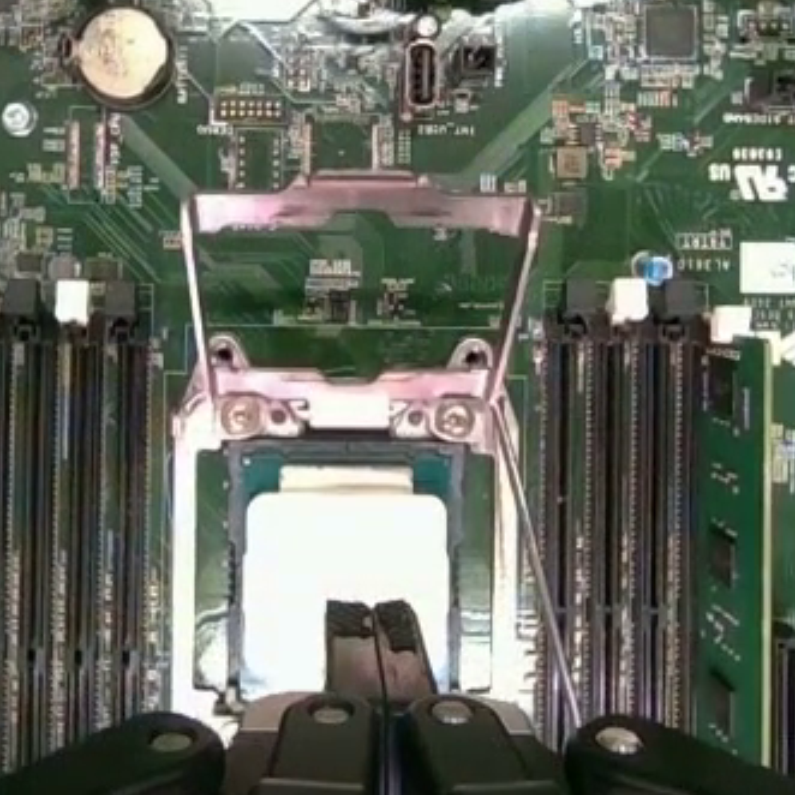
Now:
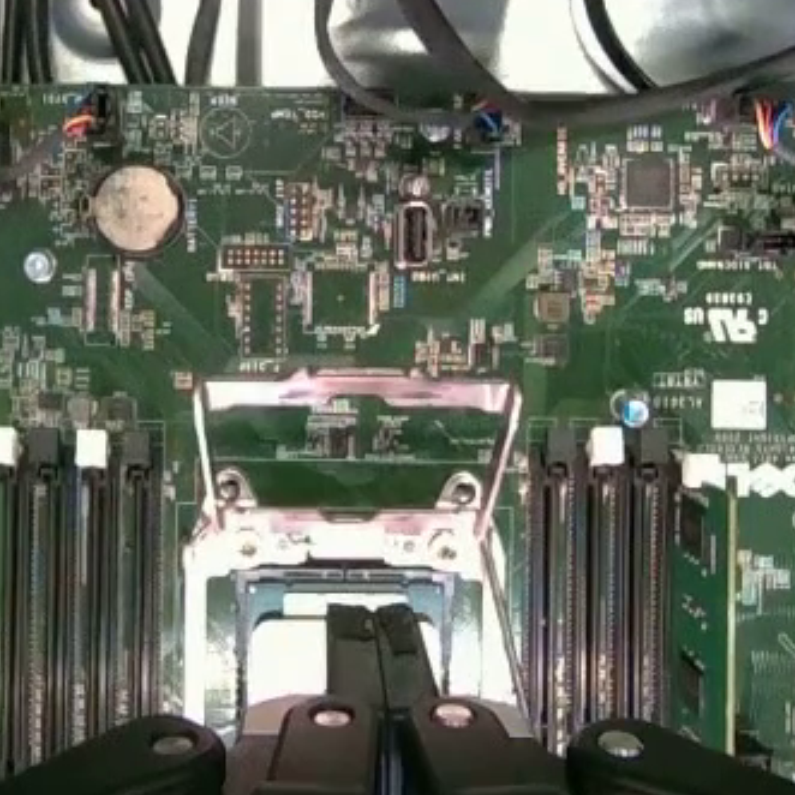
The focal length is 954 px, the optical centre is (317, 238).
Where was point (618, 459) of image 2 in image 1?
[641, 314]
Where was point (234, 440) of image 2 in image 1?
[227, 305]
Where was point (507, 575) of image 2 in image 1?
[521, 449]
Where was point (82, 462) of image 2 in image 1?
[63, 317]
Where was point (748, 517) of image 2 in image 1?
[780, 387]
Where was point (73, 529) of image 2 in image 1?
[53, 398]
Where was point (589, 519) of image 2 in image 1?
[609, 386]
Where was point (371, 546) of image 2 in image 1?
[374, 414]
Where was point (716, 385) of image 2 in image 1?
[745, 247]
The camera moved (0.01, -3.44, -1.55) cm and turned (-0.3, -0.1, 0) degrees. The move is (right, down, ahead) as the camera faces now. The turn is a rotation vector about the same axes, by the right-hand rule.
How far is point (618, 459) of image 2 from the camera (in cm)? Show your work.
Match in image 1: (641, 314)
Lens distortion: small
Corrected for the turn = (641, 314) rotated by (0.3, 0.1, 0) degrees = (643, 309)
Parallax in y = 309 - 459 = -150 px
Pixels from centre = 309 - 238 = 71 px
Depth = (focal length · move down - pixels from centre · move ahead) / parallax = (954 · (-3.44) - 71 · (-1.55)) / (-150) = (-3281.76 - (-110.05)) / (-150) = -3171.71 / (-150) = 21.1 cm
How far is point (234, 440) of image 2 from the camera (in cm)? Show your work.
Match in image 1: (227, 305)
Lens distortion: small
Corrected for the turn = (227, 305) rotated by (0.3, 0.1, 0) degrees = (229, 300)
Parallax in y = 300 - 440 = -140 px
Pixels from centre = 300 - 238 = 62 px
Depth = (focal length · move down - pixels from centre · move ahead) / parallax = (954 · (-3.44) - 62 · (-1.55)) / (-140) = (-3281.76 - (-96.1)) / (-140) = -3185.66 / (-140) = 22.8 cm
